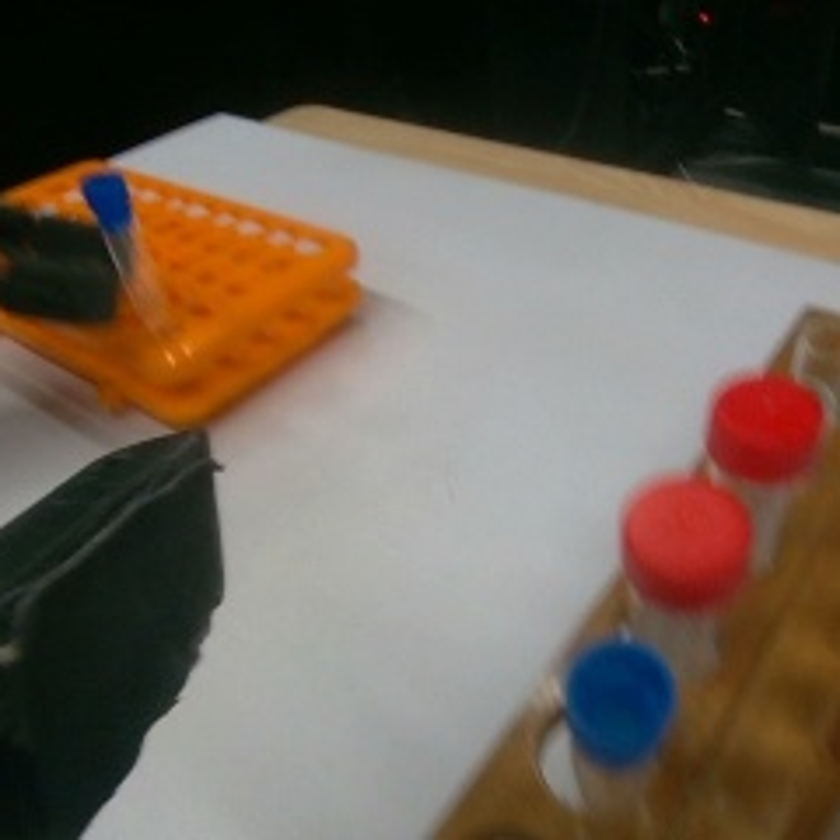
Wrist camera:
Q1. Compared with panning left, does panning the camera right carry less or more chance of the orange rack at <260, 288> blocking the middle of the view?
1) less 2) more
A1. 1

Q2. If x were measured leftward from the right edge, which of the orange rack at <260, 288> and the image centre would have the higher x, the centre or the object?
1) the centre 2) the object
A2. 2

